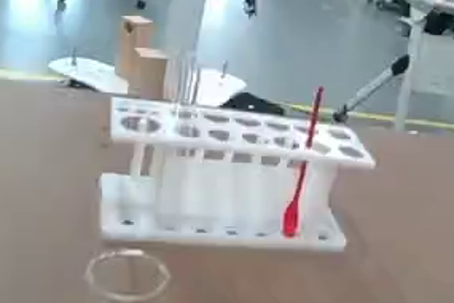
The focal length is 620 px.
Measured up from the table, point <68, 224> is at 0 mm.
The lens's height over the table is 310 mm.
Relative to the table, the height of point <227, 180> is 54 mm.
